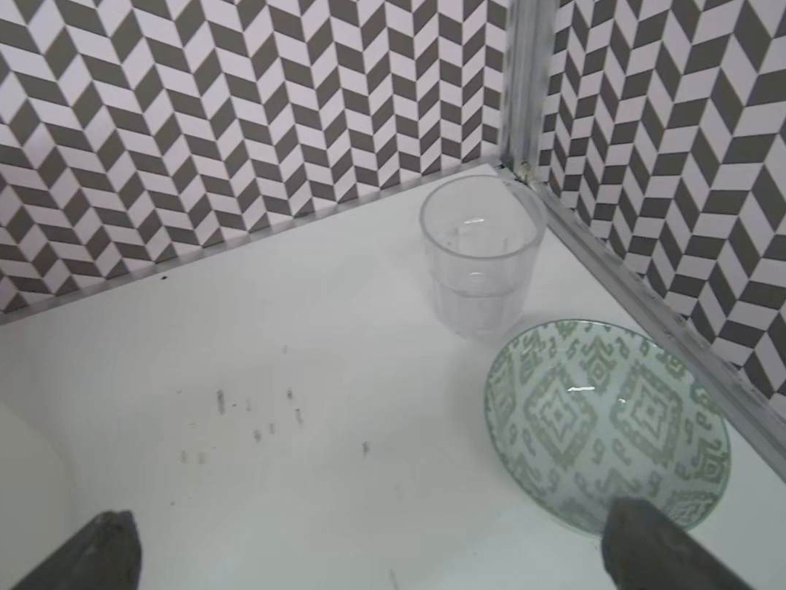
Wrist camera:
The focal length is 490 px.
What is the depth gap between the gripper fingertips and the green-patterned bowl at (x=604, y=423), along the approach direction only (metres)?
Around 0.159 m.

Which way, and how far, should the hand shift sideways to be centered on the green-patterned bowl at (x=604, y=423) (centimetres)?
Right 16.3 cm.

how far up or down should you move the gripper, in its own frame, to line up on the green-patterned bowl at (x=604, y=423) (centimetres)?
Down 13.8 cm.

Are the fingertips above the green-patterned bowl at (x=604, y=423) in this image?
No.

